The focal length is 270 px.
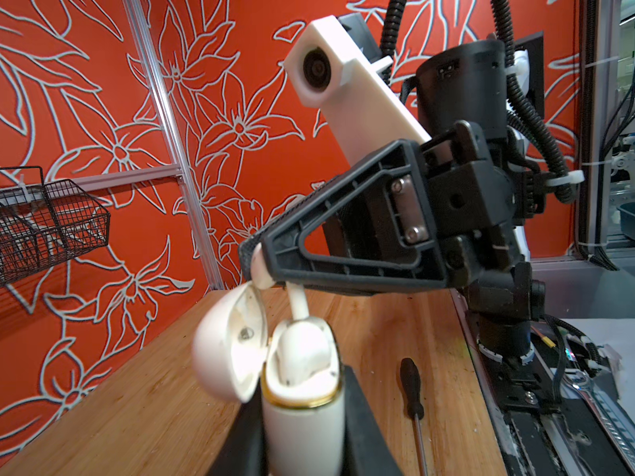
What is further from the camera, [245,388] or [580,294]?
[580,294]

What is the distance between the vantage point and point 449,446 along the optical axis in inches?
12.82

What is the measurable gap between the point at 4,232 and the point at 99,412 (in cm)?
34.8

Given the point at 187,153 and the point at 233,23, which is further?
the point at 187,153

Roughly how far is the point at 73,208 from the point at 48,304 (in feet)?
0.620

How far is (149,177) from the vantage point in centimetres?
71.9

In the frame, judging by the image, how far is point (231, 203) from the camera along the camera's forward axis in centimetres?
84.5

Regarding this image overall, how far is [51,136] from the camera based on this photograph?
51.9 centimetres

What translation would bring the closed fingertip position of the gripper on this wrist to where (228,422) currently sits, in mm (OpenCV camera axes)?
(-131, 215, 313)

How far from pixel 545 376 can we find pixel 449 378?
11.5cm

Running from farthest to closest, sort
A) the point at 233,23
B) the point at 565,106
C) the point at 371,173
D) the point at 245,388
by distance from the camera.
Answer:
the point at 233,23 > the point at 565,106 > the point at 371,173 > the point at 245,388

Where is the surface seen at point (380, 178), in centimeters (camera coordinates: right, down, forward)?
(2.8, -2.5, 12.2)

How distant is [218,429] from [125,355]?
1.321 feet

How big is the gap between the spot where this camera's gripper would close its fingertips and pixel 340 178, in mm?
77

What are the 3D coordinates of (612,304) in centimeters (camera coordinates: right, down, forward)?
(49.3, 10.4, 48.3)

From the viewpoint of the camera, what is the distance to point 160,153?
77.8cm

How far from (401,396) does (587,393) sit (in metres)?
0.216

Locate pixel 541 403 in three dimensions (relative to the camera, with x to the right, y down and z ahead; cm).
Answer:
(26.9, 18.6, 34.6)

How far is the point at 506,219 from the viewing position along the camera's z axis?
4.67 inches

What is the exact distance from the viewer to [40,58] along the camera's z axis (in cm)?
50.6

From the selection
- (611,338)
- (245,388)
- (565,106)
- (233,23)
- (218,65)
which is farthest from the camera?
(218,65)

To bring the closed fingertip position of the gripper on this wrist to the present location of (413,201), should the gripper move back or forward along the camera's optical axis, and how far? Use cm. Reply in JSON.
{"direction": "forward", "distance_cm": 2.5}

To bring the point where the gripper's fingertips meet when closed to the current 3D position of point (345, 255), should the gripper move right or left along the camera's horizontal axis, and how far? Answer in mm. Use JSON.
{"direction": "right", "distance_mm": 21}

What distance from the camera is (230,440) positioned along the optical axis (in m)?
0.065

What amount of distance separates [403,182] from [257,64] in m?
0.732

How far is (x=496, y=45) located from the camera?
0.549 feet

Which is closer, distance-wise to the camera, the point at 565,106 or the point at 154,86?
the point at 565,106
